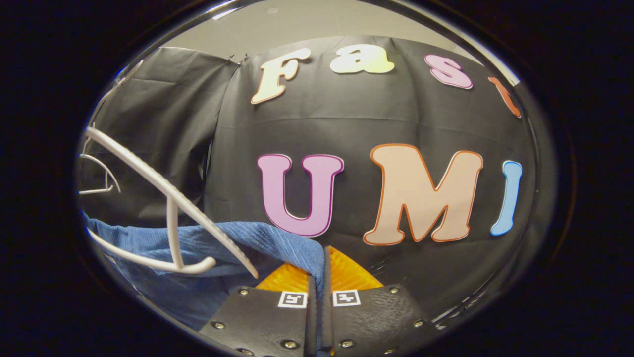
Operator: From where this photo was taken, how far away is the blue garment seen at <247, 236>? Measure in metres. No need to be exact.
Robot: Roughly 0.09 m.
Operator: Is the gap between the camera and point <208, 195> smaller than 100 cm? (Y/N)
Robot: Y
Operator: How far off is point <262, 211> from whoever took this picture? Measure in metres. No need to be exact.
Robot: It's roughly 0.53 m from the lens.
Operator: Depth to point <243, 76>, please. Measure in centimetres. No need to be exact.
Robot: Close to 63 cm.
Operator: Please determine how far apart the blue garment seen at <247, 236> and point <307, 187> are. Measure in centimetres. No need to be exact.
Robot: Somewhere around 37 cm.
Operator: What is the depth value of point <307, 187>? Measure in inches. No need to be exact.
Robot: Looks like 18 in.
